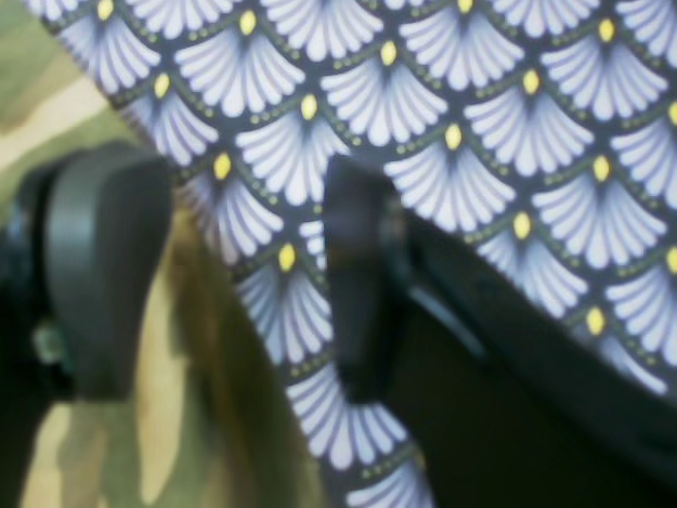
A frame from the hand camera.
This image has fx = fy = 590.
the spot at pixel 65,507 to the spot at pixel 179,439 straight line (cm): 2.8
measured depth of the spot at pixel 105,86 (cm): 13.9
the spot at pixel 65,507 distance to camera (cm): 12.1
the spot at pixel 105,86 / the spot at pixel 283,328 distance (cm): 7.4
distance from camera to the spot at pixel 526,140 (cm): 16.0
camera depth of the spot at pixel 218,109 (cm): 14.4
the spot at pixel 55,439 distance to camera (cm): 12.2
